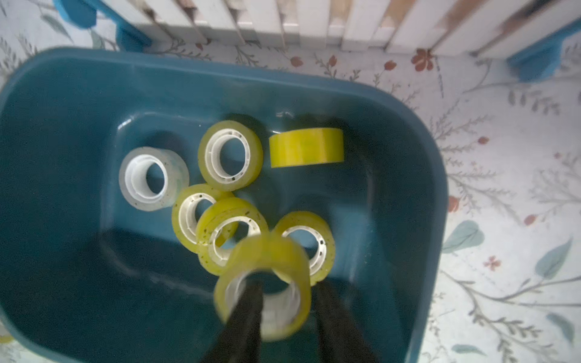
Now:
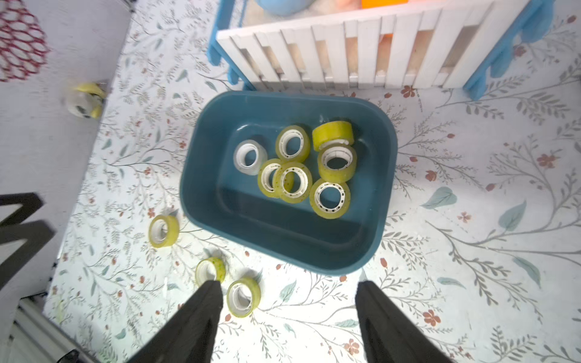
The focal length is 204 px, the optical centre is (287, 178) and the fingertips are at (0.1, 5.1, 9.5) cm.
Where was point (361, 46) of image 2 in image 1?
out of view
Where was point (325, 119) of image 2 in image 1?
[291, 113]
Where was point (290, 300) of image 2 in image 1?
out of view
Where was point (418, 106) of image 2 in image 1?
[438, 87]
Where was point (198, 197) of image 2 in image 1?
[58, 255]
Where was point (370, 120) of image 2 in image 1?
[384, 126]
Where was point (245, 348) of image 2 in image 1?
out of view
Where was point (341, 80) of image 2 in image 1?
[313, 30]
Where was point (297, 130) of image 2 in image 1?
[237, 131]
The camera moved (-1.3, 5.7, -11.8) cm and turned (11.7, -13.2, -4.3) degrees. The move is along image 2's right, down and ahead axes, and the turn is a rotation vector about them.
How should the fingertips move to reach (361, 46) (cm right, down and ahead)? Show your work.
Same point in image 1: out of view, so can't triangulate
Estimated depth ≈ 20.6 cm
Right of the camera ≈ 7.5 cm
Down from the camera ≈ -12.4 cm
Offset = (right, down, depth) − fingertips = (7.5, -12.4, 20.6) − (0.1, 5.1, 9.5) = (7.4, -17.5, 11.1) cm
Between the fingers? no
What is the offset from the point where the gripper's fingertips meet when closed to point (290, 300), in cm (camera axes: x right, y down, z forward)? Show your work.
Same point in image 1: out of view, so can't triangulate
Estimated depth ≈ 26.0 cm
Right of the camera ≈ 0.4 cm
Down from the camera ≈ 14.7 cm
Offset = (right, down, depth) − fingertips = (0.4, 14.7, 26.0) − (0.1, 5.1, 9.5) = (0.3, 9.6, 16.5) cm
Between the fingers? no
